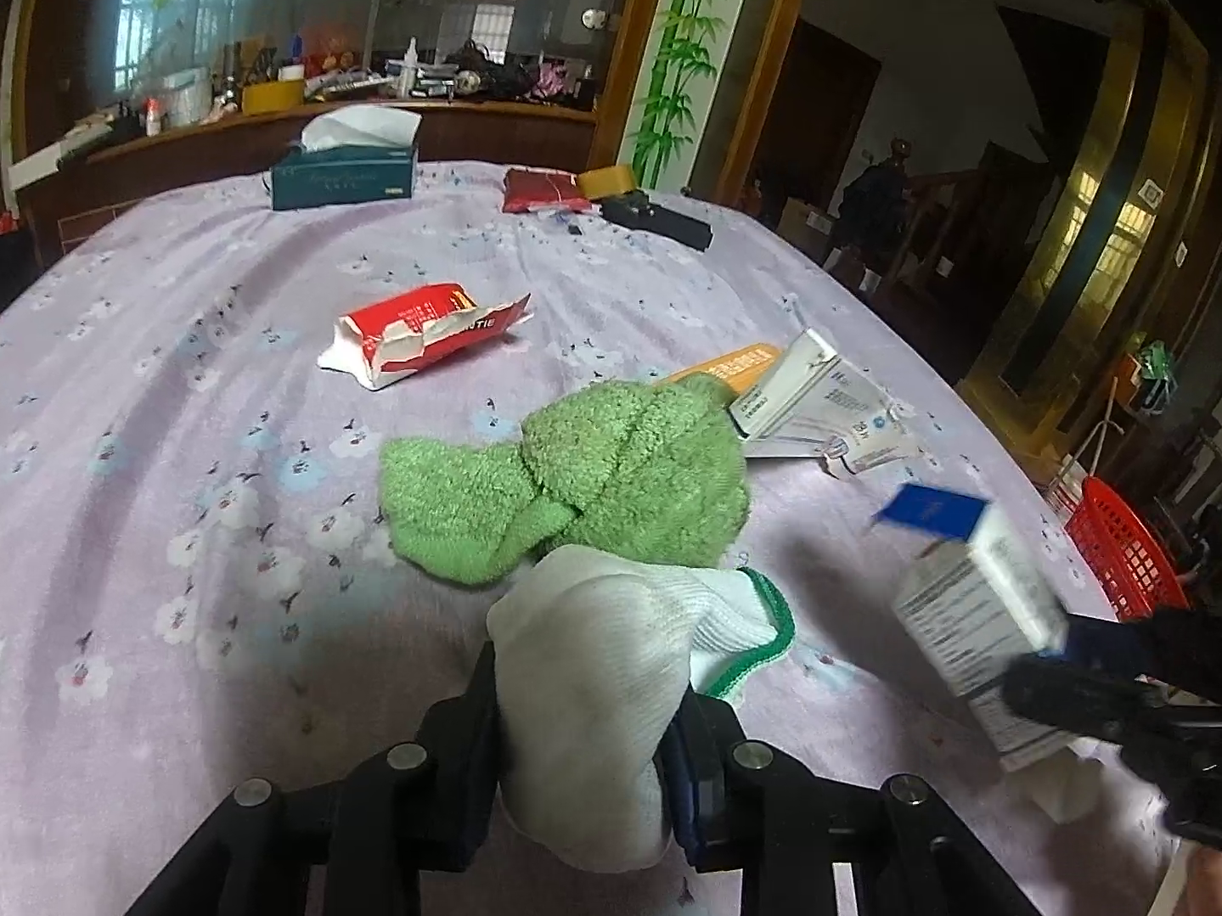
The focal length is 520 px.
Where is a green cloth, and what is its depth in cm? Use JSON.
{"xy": [633, 472], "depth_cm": 13.3}
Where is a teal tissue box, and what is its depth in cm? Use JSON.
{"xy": [351, 173], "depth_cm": 38.0}
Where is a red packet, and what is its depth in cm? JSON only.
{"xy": [383, 341], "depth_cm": 20.1}
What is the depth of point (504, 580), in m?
0.168
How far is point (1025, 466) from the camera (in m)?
1.483
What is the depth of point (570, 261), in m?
0.368
